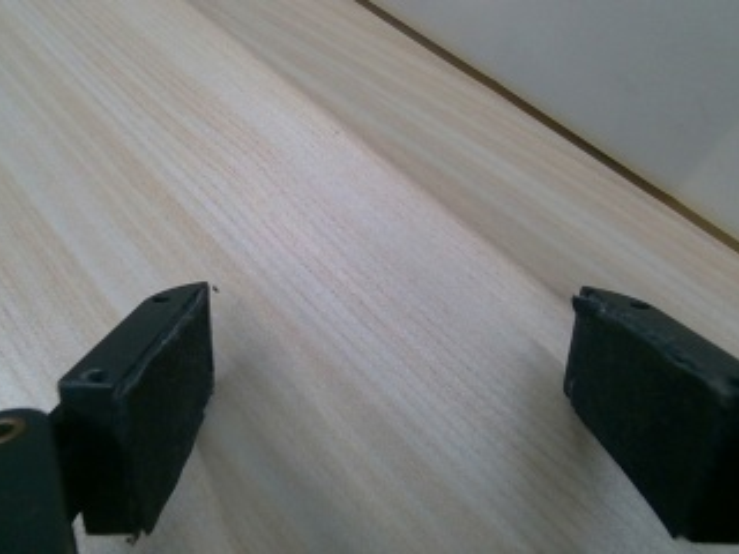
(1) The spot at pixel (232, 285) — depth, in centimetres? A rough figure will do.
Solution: around 11 centimetres
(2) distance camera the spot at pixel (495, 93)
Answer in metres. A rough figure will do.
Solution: around 0.15 metres
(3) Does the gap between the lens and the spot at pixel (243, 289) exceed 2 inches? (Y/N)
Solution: Y
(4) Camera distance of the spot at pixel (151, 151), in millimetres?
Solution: around 134 millimetres
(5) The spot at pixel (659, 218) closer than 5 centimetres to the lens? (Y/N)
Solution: N
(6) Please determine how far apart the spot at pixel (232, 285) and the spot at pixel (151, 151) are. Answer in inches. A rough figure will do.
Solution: around 2 inches
